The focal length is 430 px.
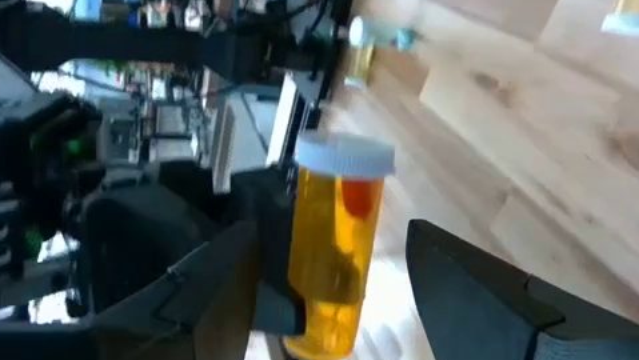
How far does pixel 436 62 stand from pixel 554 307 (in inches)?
14.48

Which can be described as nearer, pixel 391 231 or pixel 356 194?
pixel 356 194

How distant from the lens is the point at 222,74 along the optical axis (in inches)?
22.33

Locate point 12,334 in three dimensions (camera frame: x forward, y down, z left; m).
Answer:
(0.034, 0.013, 0.025)

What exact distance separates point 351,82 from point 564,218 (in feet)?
0.999

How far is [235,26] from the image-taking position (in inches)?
21.59

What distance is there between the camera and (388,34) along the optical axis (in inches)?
16.89

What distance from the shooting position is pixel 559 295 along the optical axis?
0.233 ft

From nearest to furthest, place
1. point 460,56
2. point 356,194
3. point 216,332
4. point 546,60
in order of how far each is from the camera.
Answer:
point 216,332 < point 356,194 < point 546,60 < point 460,56

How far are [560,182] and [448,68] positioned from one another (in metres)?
0.147

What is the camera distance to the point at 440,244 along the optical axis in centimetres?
9.1

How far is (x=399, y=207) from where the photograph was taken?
1.508ft

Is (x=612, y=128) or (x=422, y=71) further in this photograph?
(x=422, y=71)

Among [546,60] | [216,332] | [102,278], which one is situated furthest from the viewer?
[546,60]

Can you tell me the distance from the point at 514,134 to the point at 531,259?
9.1 centimetres

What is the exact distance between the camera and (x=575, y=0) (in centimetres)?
27.7

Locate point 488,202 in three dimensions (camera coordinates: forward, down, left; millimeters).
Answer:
(346, 17, -133)

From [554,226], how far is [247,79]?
0.408 metres

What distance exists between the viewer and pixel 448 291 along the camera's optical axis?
3.38 inches

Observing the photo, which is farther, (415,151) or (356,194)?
(415,151)

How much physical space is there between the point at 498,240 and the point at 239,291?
0.300m

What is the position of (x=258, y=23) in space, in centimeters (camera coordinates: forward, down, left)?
(55.6, -20.5, 8.1)

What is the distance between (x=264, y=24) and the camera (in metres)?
0.559
